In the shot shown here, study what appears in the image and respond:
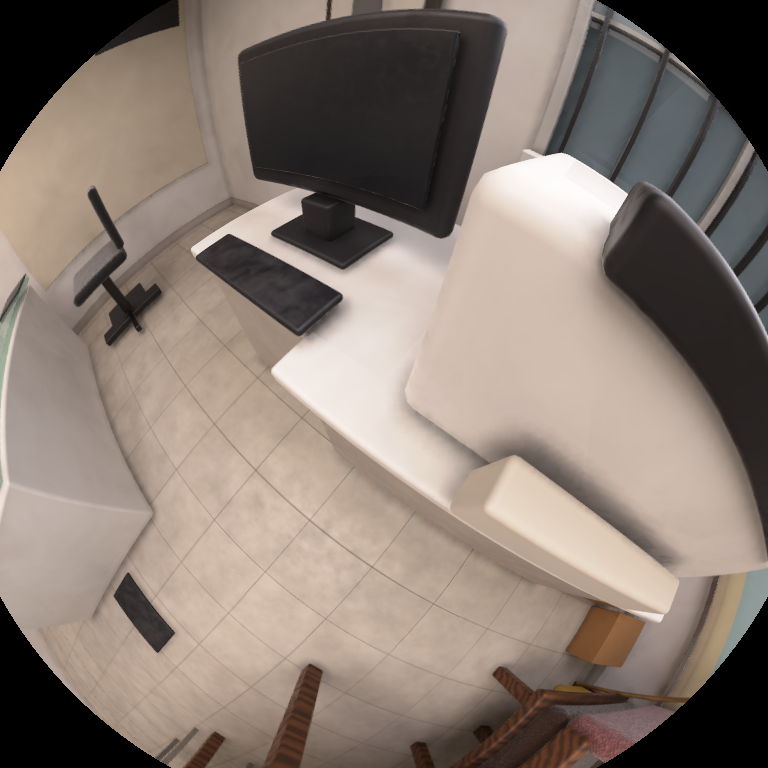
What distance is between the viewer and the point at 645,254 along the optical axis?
66 mm

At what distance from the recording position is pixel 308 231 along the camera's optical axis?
1.906 feet

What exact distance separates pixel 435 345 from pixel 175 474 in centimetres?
126.4

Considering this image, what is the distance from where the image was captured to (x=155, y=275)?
4.708 ft

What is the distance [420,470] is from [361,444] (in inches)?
3.84

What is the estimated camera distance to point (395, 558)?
33.68 inches

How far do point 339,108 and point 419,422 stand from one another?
57.7cm

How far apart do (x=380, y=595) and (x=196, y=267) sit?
225.2 cm

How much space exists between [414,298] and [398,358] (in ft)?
0.509

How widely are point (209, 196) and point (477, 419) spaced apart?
282.5cm

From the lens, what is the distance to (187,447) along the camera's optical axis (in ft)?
3.127

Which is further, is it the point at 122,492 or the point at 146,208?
the point at 146,208

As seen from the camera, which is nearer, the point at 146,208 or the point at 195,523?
the point at 195,523

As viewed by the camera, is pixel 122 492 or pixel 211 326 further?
pixel 211 326

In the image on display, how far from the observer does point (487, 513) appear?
0.217m

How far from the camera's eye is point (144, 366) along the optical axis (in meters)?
1.099

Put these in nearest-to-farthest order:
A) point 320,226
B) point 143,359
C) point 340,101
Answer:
point 340,101, point 320,226, point 143,359

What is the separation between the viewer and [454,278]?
0.185 metres

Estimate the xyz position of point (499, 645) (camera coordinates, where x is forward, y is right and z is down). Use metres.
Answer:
(0.665, 0.503, 1.139)

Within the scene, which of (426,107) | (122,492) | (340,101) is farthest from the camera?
(122,492)

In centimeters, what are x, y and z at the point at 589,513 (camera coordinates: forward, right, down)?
(21.0, 23.2, 14.6)

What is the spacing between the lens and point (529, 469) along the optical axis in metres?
0.231

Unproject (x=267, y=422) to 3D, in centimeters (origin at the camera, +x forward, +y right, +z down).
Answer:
(105.0, -49.9, 16.5)
